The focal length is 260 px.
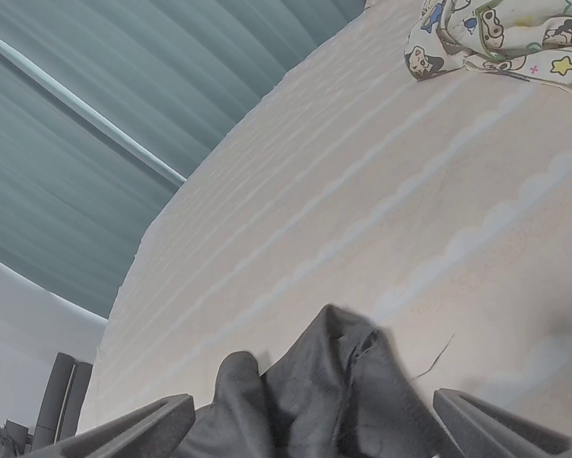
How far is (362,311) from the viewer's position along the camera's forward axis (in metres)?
0.161

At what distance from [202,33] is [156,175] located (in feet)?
2.758

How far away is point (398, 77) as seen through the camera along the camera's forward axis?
1.068ft

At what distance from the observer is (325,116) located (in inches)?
16.43

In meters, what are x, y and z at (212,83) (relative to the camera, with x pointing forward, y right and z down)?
(1.315, -0.395, -0.778)

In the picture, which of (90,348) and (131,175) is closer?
(131,175)

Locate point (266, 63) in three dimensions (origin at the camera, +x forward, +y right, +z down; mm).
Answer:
(1307, -112, -886)

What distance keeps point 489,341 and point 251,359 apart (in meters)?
0.173

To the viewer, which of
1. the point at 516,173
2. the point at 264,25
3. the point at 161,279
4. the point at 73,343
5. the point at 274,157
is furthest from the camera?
the point at 73,343

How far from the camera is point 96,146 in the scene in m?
1.363

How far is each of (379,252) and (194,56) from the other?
4.860 feet

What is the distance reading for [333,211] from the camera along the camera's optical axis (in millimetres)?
249

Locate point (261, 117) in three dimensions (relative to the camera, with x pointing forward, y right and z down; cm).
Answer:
(79.8, -7.8, -34.8)

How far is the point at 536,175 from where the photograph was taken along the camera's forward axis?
12.1 cm

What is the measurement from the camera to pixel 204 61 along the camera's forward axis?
1243 millimetres

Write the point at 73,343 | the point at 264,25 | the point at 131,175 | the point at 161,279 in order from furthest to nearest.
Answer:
1. the point at 73,343
2. the point at 131,175
3. the point at 264,25
4. the point at 161,279

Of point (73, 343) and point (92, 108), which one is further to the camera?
point (73, 343)

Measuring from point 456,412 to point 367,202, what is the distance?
18.2cm

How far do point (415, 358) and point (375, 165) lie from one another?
18.2 centimetres

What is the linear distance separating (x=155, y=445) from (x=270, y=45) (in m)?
1.582

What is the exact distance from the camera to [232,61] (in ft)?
4.168

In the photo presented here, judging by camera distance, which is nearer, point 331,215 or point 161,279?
point 331,215

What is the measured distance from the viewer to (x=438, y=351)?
0.367 feet
